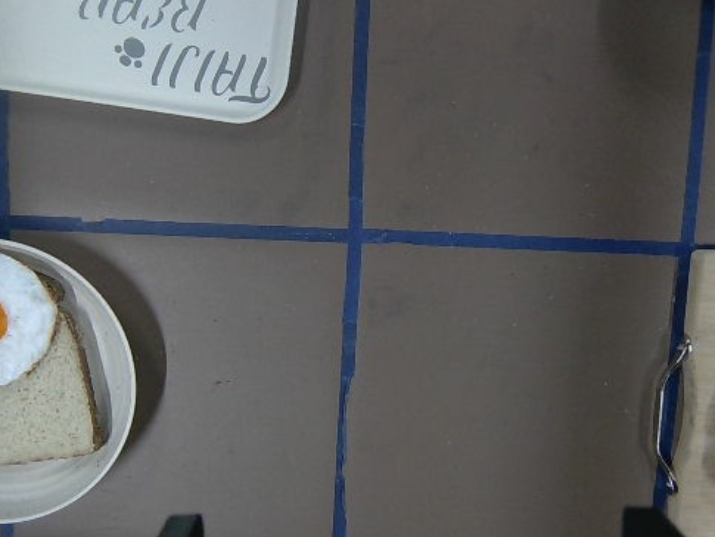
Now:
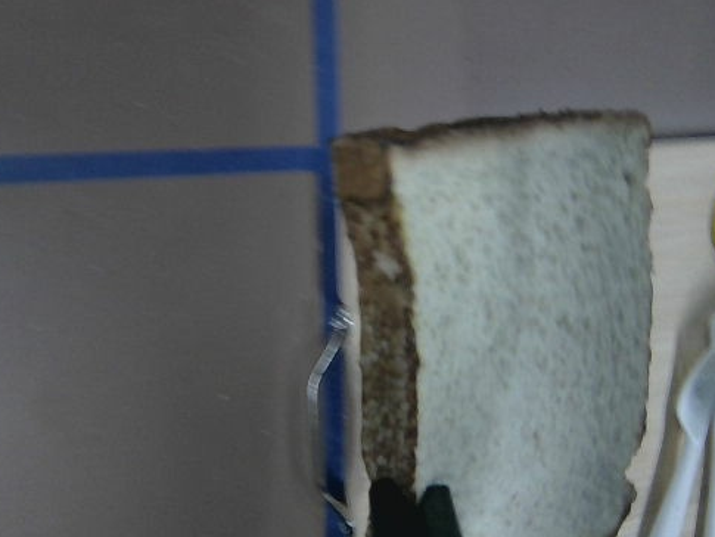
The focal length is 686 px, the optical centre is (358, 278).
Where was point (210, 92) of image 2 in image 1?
[627, 209]
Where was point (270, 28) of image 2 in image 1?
[664, 178]
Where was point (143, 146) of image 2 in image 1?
[589, 234]
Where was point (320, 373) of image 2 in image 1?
[666, 379]
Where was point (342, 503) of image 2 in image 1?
[670, 469]
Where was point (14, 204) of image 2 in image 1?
[521, 257]
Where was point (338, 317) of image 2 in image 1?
[682, 345]
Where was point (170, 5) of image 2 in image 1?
[614, 165]
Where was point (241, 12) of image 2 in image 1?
[649, 170]
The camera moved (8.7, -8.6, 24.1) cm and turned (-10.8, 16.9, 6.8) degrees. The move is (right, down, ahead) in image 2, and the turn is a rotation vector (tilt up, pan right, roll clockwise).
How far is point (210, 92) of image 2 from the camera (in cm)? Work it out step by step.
In image 1: (627, 209)
Lens distortion: small
Without the rotation = (627, 209) rotated by (10.8, -16.9, -6.8) degrees = (401, 64)
Shift in x = 401 - 210 = 191 px
Pixels from centre = 401 - 358 = 43 px
Depth = (focal length * move right - pixels from centre * move ahead) / shift = (686 * 8.7 - 43 * 24.1) / 191 = (5968.2 - 1036.3) / 191 = 4931.9 / 191 = 25.8 cm
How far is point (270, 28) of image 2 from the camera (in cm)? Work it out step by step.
In image 1: (664, 178)
Lens distortion: small
Without the rotation = (664, 178) rotated by (10.8, -16.9, -6.8) degrees = (432, 30)
Shift in x = 432 - 270 = 162 px
Pixels from centre = 432 - 358 = 74 px
Depth = (focal length * move right - pixels from centre * move ahead) / shift = (686 * 8.7 - 74 * 24.1) / 162 = (5968.2 - 1783.4) / 162 = 4184.8 / 162 = 25.8 cm
